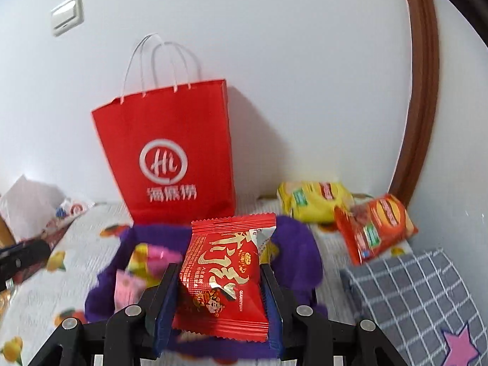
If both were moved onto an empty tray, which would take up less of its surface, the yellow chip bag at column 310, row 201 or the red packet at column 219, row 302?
the red packet

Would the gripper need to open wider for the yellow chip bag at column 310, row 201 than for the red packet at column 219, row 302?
yes

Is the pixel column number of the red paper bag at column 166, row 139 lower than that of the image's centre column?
yes

